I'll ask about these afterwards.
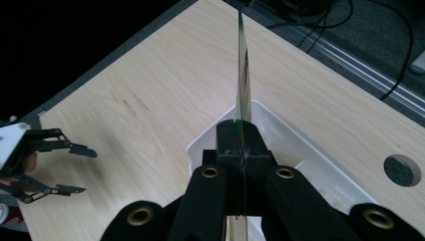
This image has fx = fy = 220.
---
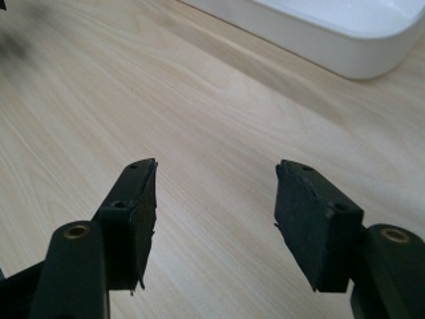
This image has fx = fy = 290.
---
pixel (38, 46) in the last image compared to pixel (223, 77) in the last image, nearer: Pixel (223, 77) in the last image
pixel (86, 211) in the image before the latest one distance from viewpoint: 14.8 in
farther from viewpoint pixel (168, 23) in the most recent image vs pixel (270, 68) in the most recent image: Pixel (168, 23) in the most recent image
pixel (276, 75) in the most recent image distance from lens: 8.2 in
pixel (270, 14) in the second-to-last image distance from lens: 56.6 in
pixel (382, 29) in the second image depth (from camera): 7.7 in
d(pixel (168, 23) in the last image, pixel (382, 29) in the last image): 6.7 in
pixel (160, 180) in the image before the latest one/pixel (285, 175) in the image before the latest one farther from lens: Pixel (160, 180) in the image before the latest one
